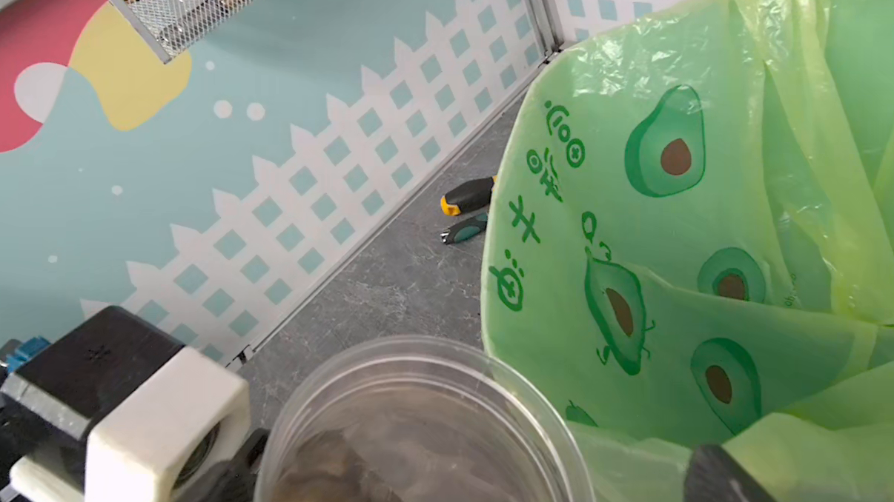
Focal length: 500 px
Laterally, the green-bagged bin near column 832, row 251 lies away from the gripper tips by 9 in to the right.
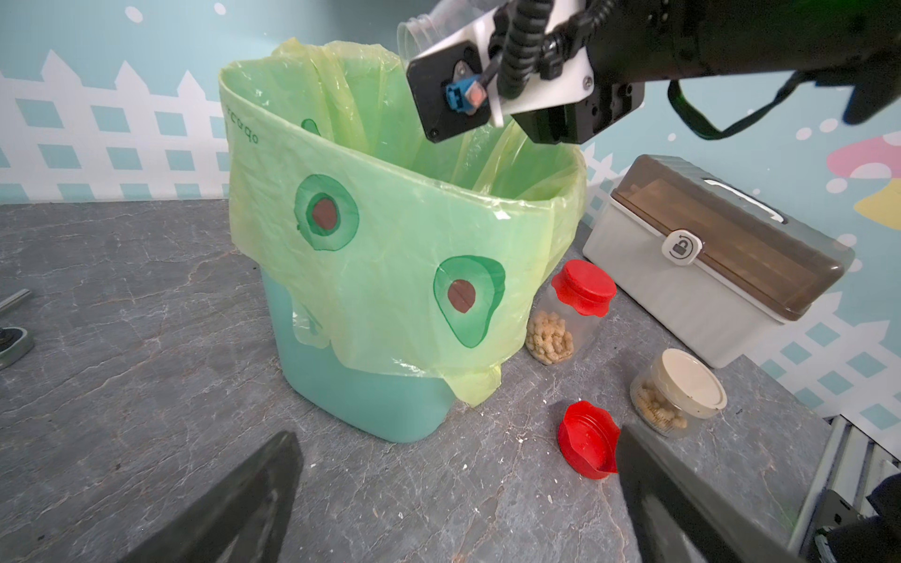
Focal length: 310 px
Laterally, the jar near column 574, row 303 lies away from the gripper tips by 5 in to the right.
